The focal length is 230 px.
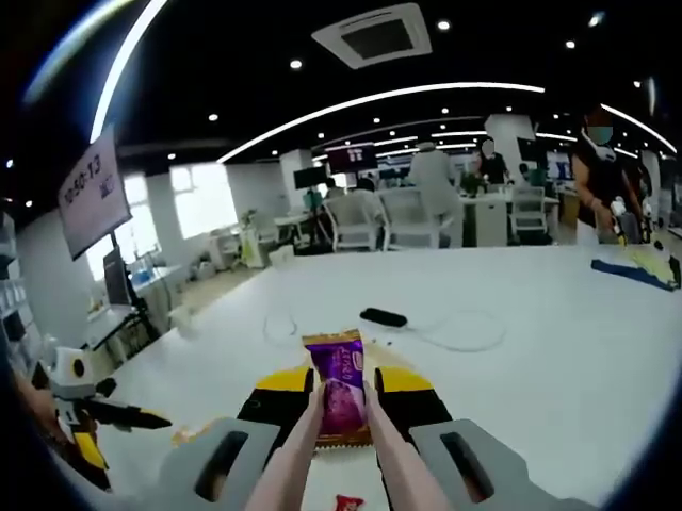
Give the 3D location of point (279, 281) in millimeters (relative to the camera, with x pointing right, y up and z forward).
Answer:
(-261, -70, 879)

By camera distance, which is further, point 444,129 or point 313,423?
point 444,129

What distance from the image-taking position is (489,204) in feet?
6.874

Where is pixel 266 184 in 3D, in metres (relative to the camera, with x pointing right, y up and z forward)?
(-2.108, 2.158, 5.593)

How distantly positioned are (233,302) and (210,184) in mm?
4997

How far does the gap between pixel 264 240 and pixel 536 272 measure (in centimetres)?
370.1

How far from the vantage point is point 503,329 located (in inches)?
14.07

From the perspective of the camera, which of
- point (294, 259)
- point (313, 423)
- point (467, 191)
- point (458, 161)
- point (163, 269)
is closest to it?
point (313, 423)

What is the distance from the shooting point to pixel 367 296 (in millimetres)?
628

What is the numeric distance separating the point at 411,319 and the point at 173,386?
1.875ft

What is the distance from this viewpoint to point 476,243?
7.614 ft

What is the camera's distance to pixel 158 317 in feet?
4.827

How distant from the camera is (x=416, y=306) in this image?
526 millimetres

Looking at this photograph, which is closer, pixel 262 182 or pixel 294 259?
pixel 294 259

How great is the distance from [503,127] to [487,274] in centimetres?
531.1

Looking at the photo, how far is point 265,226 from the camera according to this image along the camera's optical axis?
3773mm

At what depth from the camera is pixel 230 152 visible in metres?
4.200

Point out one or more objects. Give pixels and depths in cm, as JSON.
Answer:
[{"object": "purple foil snack packet", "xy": [339, 389], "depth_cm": 9.2}]
